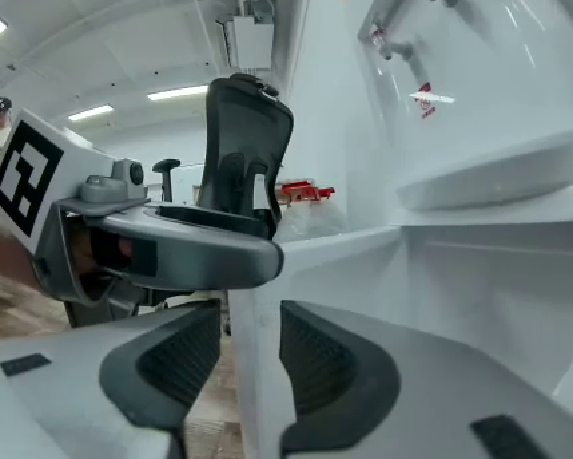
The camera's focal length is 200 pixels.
Q: Estimate the distance that separates point x=156, y=40 and point x=186, y=165.
(A) 8.4 ft
(B) 5.4 ft
A: (A)
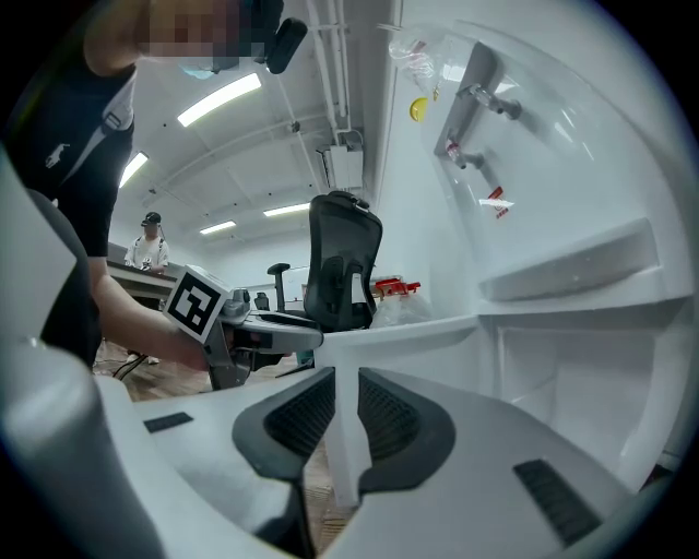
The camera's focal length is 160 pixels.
Q: Estimate the distance that separates point x=305, y=244 and point x=407, y=230.
(A) 12.6 ft
(B) 58.0 ft
(C) 124.6 ft
(D) 27.0 ft
A: (A)
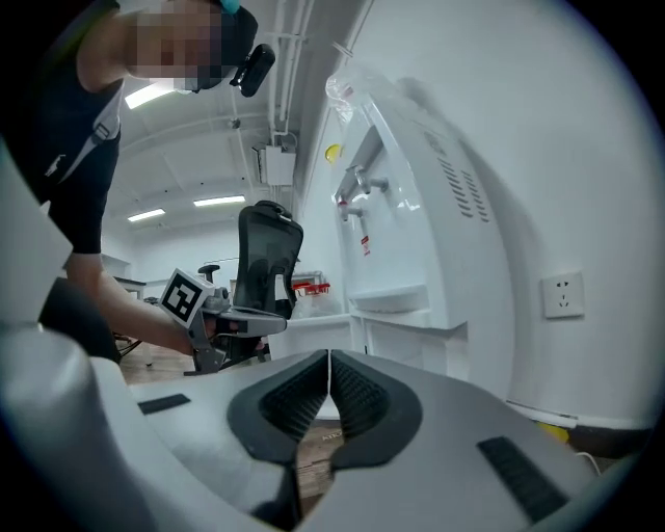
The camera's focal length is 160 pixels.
Q: Estimate the distance that separates point x=323, y=246 and point x=227, y=175.
(A) 3.4 ft
(B) 7.2 ft
(C) 10.6 ft
(D) 4.9 ft
A: (C)
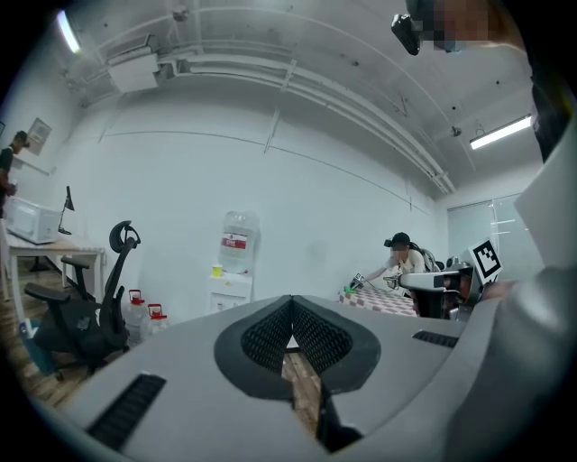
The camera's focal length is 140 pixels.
Q: Estimate the distance that separates point x=277, y=138 and point x=229, y=146.
(A) 1.0 ft
(B) 0.6 ft
(C) 1.7 ft
A: (C)
